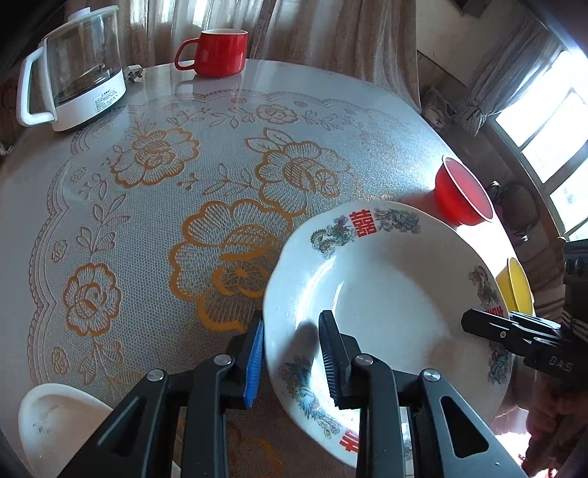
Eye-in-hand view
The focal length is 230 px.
Depth comparison between pixel 284,379 and the worktop @ 121,205: which is farther?
Answer:
The worktop @ 121,205.
I want the one farther from the camera, pixel 116,203 or pixel 293,424.
Answer:
Pixel 116,203.
How far off is pixel 428,289 from whoever took this picture? No need to be exact. Don't use digits.
Answer:
Sixteen centimetres.
How far does the camera sit from pixel 289,345? No need to be exact. Don't use digits.
Answer:
Eleven centimetres.
Pick the nearer of pixel 325,232 and pixel 350,97.
Answer:
Pixel 325,232.
I'd like the distance from the camera to the plate @ 386,287. No need to be exact. Don't use digits.
Answer:
Sixteen centimetres.
how far is the worktop @ 121,205 from the plate @ 386,287 in real life
No need to be exact. Don't use digits.
Answer:
Twenty-two centimetres.
